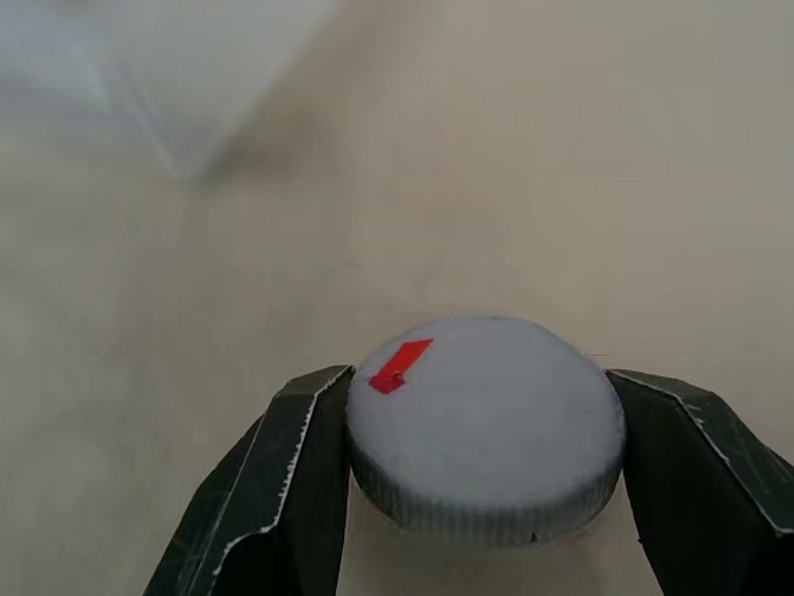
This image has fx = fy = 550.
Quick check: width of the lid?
44 mm

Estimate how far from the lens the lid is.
84 mm

